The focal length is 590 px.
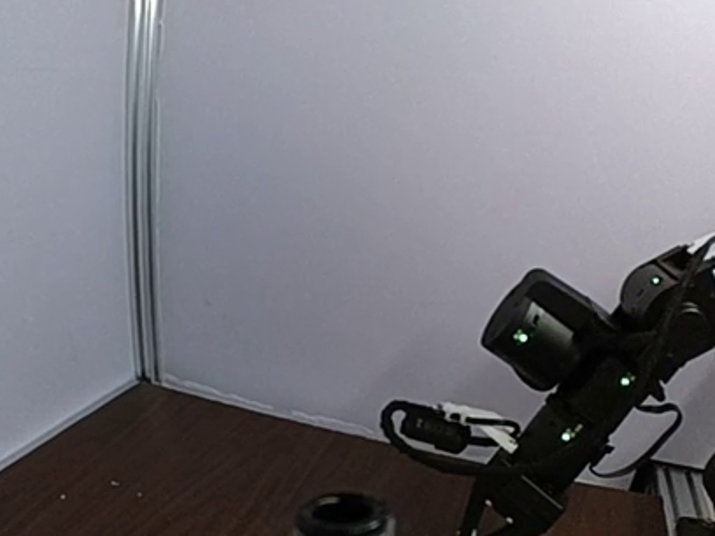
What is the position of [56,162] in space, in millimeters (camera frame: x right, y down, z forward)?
(-358, -134, 640)

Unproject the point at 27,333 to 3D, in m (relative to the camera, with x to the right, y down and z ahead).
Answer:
(-0.391, 0.071, 0.621)

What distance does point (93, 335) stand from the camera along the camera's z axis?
0.741 metres

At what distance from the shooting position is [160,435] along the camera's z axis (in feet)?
2.159

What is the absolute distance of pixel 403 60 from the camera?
65.4 cm

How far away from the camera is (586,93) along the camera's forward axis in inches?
23.74

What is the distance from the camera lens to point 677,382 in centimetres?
62.1

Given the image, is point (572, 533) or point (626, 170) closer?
point (572, 533)

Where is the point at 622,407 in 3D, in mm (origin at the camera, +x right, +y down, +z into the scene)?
(189, 95, 381)

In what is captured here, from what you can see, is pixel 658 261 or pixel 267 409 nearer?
pixel 658 261

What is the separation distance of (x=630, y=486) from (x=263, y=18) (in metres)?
0.744

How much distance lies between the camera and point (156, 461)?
0.604 metres

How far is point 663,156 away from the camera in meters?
0.592

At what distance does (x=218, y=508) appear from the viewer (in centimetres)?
53.3

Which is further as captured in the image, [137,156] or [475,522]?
[137,156]

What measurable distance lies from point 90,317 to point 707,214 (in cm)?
77.5

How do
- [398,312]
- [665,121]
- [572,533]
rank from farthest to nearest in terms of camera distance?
[398,312] > [665,121] > [572,533]

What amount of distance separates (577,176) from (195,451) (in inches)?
20.96

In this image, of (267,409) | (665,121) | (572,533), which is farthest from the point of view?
(267,409)

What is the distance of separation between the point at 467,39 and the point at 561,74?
11.2cm

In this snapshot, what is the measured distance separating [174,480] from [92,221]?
356 millimetres

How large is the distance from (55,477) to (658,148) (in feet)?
2.465

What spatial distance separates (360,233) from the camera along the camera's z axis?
0.713 m
